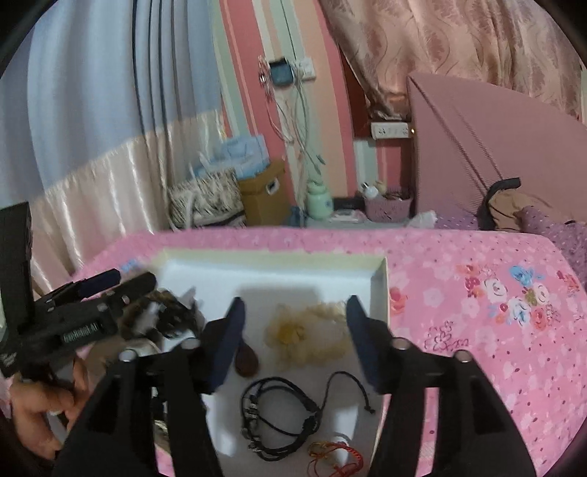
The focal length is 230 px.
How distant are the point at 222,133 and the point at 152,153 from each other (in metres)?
0.485

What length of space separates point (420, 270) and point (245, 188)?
650 mm

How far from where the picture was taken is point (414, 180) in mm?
759

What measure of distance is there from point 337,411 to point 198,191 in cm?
66.0

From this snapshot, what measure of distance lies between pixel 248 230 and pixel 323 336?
9.63 inches

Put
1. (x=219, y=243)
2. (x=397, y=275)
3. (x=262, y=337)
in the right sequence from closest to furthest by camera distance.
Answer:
(x=262, y=337), (x=397, y=275), (x=219, y=243)

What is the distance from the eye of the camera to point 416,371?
0.188 ft

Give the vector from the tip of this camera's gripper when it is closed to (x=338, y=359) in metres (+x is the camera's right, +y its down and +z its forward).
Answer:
(0.038, 0.068, 0.048)

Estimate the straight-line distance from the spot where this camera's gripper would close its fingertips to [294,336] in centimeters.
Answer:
7.5

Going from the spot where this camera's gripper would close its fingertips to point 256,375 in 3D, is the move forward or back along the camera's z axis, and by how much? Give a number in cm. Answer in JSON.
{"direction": "forward", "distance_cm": 4.8}

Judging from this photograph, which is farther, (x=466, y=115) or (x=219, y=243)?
(x=466, y=115)

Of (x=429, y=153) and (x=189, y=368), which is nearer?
(x=189, y=368)

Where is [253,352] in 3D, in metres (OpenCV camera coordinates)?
(-0.038, 0.104, 0.191)

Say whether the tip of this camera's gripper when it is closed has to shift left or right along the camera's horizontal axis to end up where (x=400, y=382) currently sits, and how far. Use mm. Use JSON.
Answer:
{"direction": "right", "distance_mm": 32}

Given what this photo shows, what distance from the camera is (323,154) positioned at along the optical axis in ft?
2.900

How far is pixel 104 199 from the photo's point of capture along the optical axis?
0.457 metres

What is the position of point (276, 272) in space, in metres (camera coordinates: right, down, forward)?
(-0.022, 0.039, 0.280)

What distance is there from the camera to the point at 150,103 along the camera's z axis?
474 millimetres

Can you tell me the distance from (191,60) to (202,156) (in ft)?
1.469

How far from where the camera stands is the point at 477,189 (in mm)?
621

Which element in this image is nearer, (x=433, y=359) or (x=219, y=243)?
(x=433, y=359)

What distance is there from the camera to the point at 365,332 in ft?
0.282

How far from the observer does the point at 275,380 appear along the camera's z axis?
0.164 m

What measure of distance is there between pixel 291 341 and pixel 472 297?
19.1cm

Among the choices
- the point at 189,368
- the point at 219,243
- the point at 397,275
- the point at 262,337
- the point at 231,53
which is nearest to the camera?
the point at 189,368

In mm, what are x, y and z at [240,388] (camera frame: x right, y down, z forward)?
(-48, 133, 168)

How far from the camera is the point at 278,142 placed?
909mm
